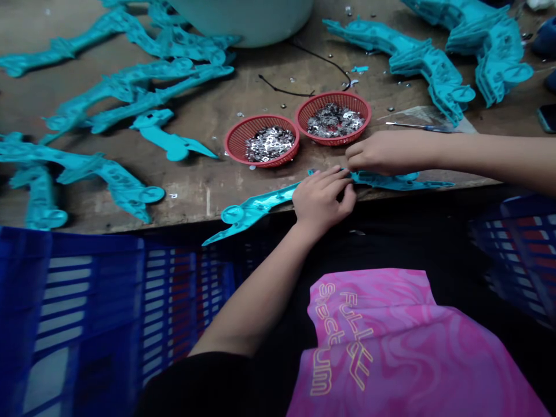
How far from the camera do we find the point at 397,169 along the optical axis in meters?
0.206

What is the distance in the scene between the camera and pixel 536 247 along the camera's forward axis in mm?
185

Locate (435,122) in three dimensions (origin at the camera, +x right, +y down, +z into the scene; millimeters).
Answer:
(291, -221, 278)

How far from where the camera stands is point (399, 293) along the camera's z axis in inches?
8.16

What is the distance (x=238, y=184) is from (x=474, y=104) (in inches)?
19.86

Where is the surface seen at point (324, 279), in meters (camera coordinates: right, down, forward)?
(0.068, 0.140, 0.274)

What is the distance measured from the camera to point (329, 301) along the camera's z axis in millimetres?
232

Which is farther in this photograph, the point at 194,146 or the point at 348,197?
the point at 194,146

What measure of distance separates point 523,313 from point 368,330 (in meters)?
0.385

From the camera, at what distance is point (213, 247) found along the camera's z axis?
694 mm

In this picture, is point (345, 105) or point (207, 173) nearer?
point (345, 105)

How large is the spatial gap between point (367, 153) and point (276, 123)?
0.253 meters

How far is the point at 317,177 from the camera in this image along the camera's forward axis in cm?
30.4

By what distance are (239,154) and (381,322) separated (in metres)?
0.425

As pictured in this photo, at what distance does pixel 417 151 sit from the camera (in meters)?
0.179

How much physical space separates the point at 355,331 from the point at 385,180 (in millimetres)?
284

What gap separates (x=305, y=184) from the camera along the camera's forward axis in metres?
0.308

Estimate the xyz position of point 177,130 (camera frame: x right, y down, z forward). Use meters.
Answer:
(-0.205, -0.230, 0.517)

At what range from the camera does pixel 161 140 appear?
0.488 meters

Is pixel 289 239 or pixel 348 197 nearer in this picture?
pixel 348 197

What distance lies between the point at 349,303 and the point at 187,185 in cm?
41.7
